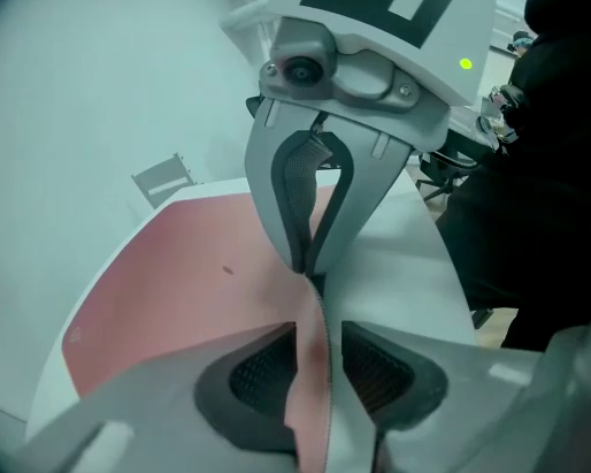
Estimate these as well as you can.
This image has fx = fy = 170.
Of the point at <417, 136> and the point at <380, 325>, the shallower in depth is the point at <417, 136>.
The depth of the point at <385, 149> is 8.5 centimeters.
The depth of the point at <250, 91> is 180.3 centimeters.
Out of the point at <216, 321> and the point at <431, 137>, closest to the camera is the point at <431, 137>.
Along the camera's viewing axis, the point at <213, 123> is 141.6 centimeters out.
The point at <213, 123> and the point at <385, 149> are 186.5 centimeters apart.
